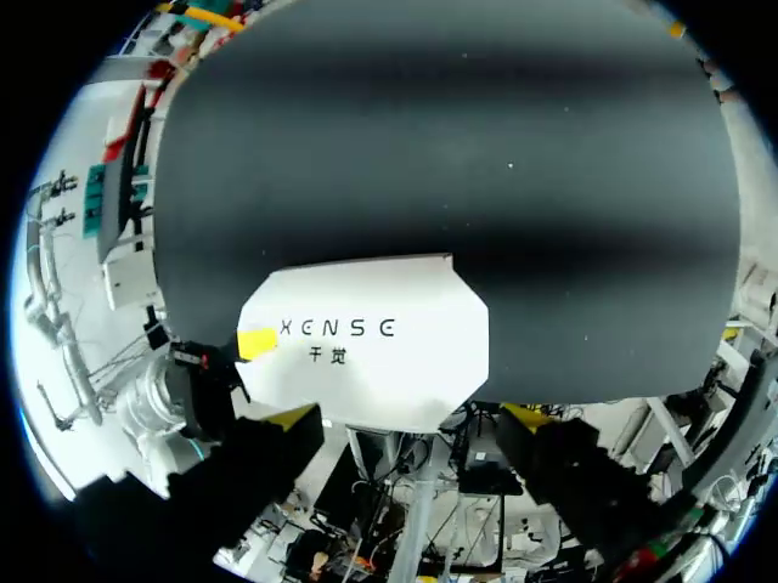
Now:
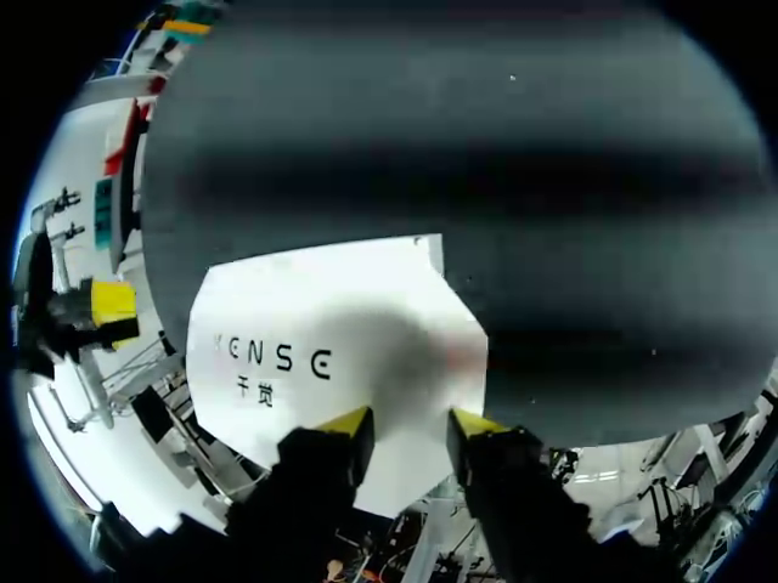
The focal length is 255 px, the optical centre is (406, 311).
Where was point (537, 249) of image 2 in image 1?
[511, 275]
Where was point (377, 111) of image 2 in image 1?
[419, 174]
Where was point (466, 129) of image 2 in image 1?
[476, 198]
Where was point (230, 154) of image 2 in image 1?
[282, 174]
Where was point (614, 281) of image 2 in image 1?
[558, 294]
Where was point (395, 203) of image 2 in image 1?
[428, 241]
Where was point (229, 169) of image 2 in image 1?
[281, 187]
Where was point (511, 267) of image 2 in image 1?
[495, 285]
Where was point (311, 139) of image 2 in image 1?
[367, 183]
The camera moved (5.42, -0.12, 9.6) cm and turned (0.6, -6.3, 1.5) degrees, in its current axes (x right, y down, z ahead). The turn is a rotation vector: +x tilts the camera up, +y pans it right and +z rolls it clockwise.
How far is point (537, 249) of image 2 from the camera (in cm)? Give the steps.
Same point in image 1: (511, 275)
Lens distortion: too large to triangulate
Depth by eye ≈ 13.2 cm
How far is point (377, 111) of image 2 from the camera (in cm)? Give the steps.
Same point in image 1: (419, 174)
Lens distortion: too large to triangulate
Depth by eye ≈ 13.1 cm
